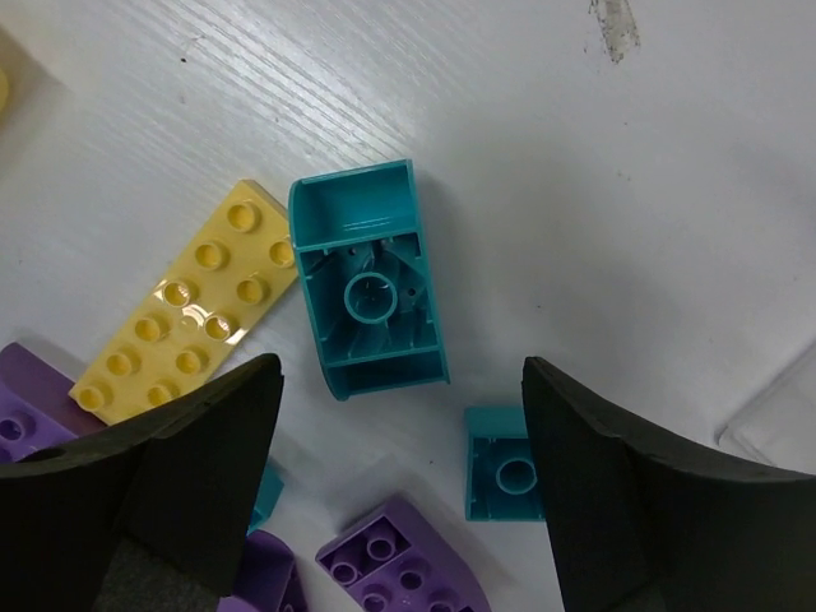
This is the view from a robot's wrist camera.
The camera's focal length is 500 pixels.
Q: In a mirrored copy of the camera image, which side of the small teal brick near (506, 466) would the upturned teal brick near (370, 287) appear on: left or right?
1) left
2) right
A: 2) right
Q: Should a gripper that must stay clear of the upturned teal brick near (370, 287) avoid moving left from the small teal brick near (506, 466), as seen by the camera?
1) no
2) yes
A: 2) yes
